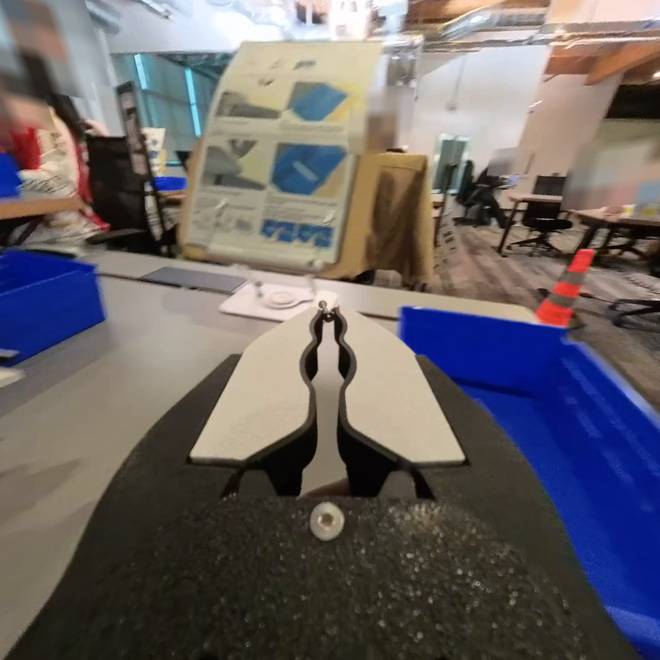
Prompt: At what distance from the camera does the instruction board at pixel (278, 161) appear?
Response: 47 cm or so.

Prompt: Check if the blue bin at pixel (535, 375) is closer to camera than pixel (493, 520). True or false?
Response: false

Prompt: How far does pixel (404, 27) lie from the point of view of this shot?
Response: Roughly 403 cm.

